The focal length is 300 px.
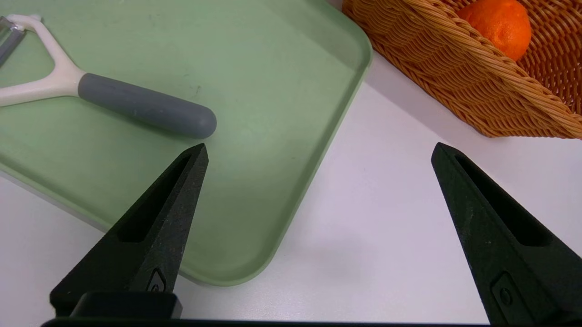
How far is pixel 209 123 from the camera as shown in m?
0.199

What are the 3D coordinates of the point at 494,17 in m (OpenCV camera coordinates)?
(0.179, -0.132, 0.260)

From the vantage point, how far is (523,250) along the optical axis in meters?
0.069

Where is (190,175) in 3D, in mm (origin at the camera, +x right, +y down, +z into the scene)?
(-34, 3, 98)

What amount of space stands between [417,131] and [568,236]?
0.702ft

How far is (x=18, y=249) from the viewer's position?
0.160 metres

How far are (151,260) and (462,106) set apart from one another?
1.075 ft

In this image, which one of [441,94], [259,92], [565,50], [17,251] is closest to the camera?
[17,251]

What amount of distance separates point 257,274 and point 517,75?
0.247 metres

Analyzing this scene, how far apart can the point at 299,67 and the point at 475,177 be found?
20.1 cm

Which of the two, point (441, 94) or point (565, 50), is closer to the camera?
point (441, 94)

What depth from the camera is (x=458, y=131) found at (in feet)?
1.036

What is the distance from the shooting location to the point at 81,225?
0.174m

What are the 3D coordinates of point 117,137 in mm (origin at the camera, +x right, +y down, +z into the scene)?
(-116, -19, 194)

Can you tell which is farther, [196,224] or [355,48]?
[355,48]

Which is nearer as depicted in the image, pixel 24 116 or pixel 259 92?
pixel 24 116

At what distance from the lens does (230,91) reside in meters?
0.234

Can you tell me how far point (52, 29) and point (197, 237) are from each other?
175 mm

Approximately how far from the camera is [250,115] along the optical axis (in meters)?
0.234

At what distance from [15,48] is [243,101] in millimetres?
148

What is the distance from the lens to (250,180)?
0.712 ft

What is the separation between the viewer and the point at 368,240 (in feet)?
0.778

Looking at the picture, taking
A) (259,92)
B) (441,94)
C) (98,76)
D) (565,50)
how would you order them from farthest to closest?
(565,50), (441,94), (259,92), (98,76)
